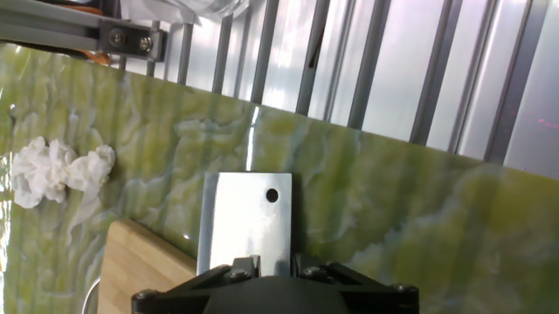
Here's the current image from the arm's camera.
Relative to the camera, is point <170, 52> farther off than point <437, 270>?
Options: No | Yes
Yes
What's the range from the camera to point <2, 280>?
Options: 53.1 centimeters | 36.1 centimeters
53.1 centimeters
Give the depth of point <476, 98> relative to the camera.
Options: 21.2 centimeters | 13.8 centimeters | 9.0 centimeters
21.2 centimeters
